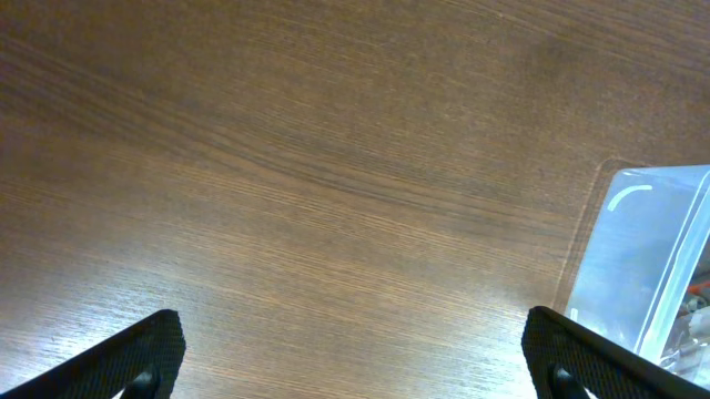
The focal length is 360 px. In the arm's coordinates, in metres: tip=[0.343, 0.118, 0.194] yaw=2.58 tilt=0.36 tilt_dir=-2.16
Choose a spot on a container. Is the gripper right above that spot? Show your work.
Container: pixel (637, 299)
Going straight down, the gripper lands at: (353, 217)
Error right in the picture ~ 0.253 m
Error up in the picture ~ -0.074 m
Picture right, in the arm's axes = (cos(yaw), sin(yaw)) = (cos(2.58), sin(2.58)) = (-0.846, 0.533)
Picture up, in the arm's axes = (-sin(yaw), cos(yaw)) = (-0.533, -0.846)
Move = error right * picture right + error up * picture up = 0.253 * (-0.846, 0.533) + (-0.074) * (-0.533, -0.846) = (-0.175, 0.197) m
New position = tip + move = (0.343, 0.118) + (-0.175, 0.197) = (0.168, 0.315) m
Length of the move = sqrt((-0.175)**2 + 0.197**2) = 0.264 m
Lined up (within 0.02 m)? 0.264 >= 0.02, so no
